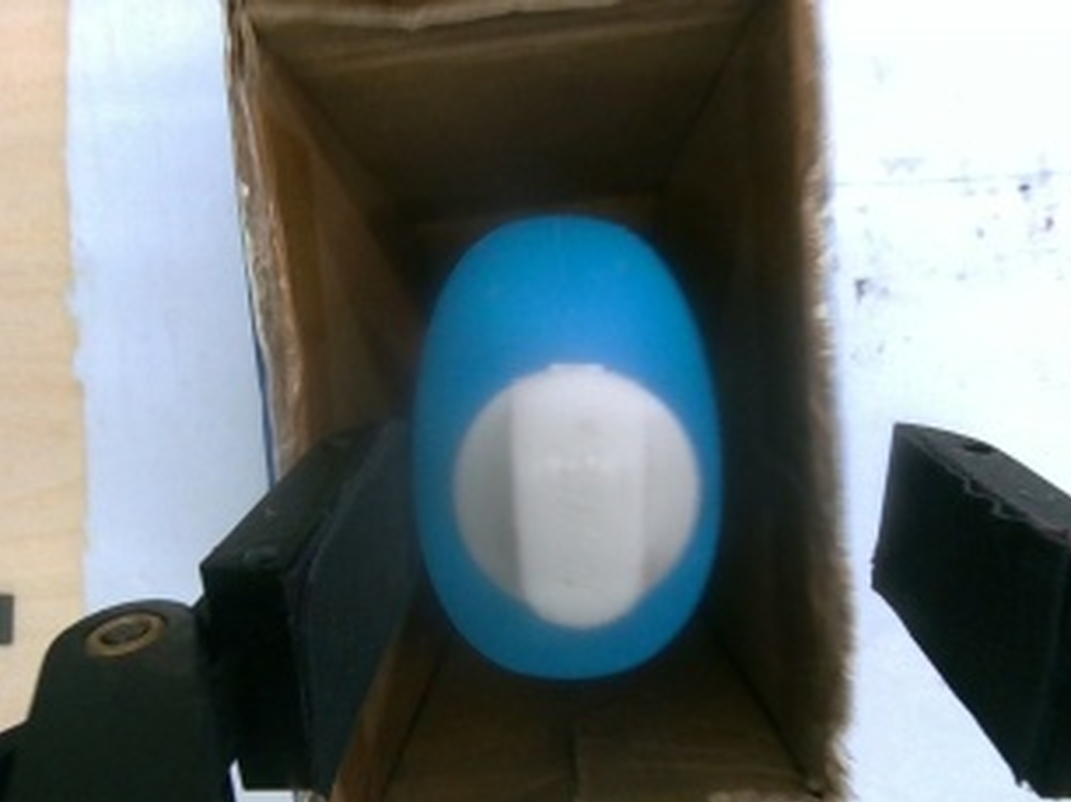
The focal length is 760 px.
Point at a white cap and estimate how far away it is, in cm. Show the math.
Position in the image: (579, 471)
Opposite edges: (490, 402), (663, 576)
Size in pixels = sqrt((663 - 490)^2 + (576 - 402)^2) = 245 px
True size ≈ 3.2 cm
Distance from the camera = focal length * true size / size in pixels = 760 * 3.2 / 245 = 9.9 cm
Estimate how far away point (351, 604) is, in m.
0.08
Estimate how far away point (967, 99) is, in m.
0.30
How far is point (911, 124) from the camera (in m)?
0.29
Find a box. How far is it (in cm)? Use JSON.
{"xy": [449, 113], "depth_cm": 17.8}
